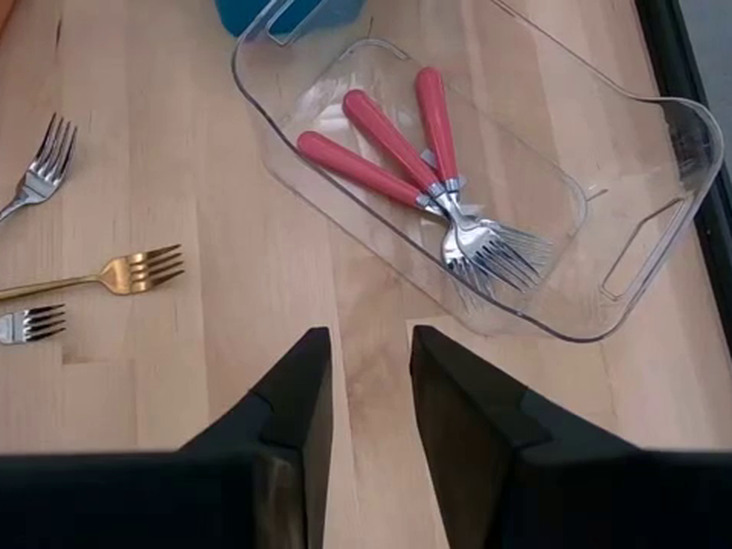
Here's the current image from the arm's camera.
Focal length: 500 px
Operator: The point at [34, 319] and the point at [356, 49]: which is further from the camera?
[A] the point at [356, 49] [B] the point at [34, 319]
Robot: [A]
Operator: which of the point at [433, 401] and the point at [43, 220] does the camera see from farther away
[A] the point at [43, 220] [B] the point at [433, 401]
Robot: [A]
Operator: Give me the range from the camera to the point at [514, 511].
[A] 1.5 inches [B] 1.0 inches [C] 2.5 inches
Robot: [C]
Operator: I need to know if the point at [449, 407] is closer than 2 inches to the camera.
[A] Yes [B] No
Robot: [B]
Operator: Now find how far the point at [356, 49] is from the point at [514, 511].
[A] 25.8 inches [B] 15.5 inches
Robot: [B]
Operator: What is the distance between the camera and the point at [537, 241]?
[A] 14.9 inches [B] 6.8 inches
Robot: [A]
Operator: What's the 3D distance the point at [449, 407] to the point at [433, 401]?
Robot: 0.3 inches
